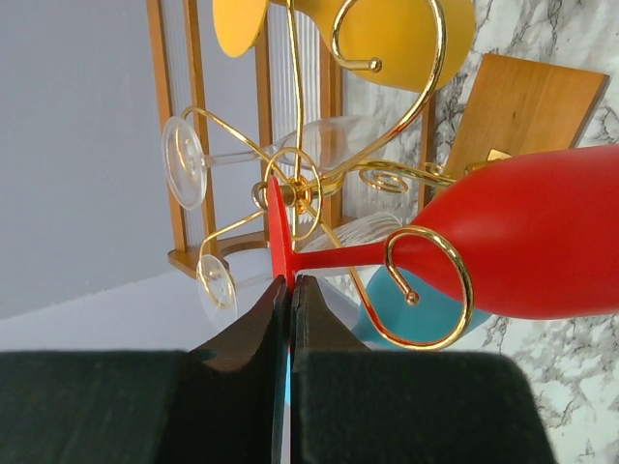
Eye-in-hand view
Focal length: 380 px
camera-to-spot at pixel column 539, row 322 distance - 44.3 cm.
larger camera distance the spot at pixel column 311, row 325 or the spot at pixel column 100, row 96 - The spot at pixel column 100, row 96.
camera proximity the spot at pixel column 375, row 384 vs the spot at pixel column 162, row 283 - The spot at pixel column 375, row 384.
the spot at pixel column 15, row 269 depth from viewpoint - 56.6 cm.
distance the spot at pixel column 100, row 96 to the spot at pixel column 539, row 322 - 65.9 cm.
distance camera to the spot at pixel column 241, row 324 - 9.4 cm.
